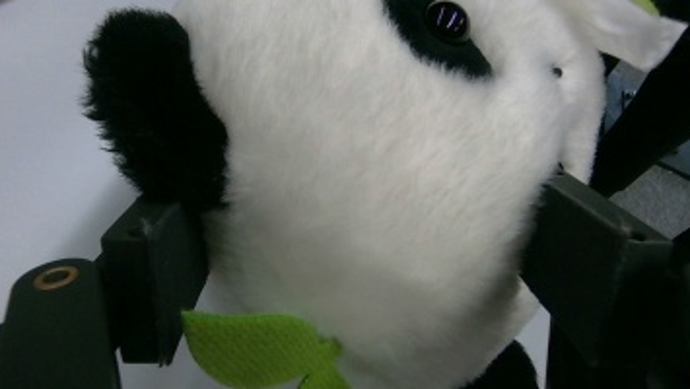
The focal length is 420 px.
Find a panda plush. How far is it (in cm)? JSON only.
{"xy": [352, 102], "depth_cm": 7.7}
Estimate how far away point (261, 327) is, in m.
0.077
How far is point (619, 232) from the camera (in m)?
0.064
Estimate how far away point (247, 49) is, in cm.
7.9
